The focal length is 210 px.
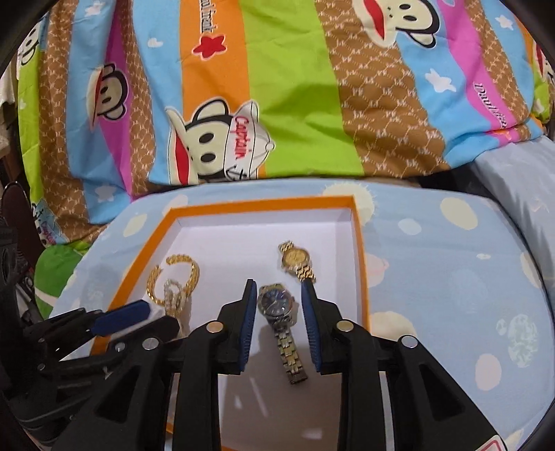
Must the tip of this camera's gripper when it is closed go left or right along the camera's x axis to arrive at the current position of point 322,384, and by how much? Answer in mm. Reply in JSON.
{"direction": "right", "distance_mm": 27}

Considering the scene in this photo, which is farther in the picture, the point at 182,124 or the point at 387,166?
the point at 182,124

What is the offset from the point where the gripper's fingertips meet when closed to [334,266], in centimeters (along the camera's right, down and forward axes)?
(4.5, -0.9, 4.2)

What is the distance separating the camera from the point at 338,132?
307 mm

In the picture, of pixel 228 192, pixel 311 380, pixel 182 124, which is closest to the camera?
pixel 311 380

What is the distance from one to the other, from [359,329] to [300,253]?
103 mm

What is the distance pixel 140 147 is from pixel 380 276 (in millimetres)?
549

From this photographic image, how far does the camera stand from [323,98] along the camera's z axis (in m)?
0.292

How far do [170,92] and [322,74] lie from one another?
0.281m

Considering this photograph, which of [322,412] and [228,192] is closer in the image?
[322,412]

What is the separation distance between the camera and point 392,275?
0.153 meters

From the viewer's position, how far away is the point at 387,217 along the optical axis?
0.198 m

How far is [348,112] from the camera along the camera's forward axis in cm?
29.4

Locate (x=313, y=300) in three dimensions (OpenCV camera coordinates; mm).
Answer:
(17, 33, 100)

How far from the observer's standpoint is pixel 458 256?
144 millimetres

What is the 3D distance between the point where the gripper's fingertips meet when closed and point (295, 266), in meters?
0.043

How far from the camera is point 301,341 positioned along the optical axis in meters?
0.133

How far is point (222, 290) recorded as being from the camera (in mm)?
176

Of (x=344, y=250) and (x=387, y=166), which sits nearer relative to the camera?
(x=344, y=250)

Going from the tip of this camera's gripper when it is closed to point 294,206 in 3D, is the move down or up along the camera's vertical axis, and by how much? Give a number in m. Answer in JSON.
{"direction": "up", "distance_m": 0.062}

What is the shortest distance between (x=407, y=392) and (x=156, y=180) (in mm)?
486

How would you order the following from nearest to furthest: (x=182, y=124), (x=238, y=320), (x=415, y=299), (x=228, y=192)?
1. (x=238, y=320)
2. (x=415, y=299)
3. (x=228, y=192)
4. (x=182, y=124)

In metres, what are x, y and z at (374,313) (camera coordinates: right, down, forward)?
(0.068, 0.057, 0.136)

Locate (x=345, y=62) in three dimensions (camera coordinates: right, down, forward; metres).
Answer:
(0.113, -0.288, 0.263)

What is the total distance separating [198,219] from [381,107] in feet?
1.038

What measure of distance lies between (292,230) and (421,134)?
22.8cm

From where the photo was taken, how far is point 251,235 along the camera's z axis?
0.710ft
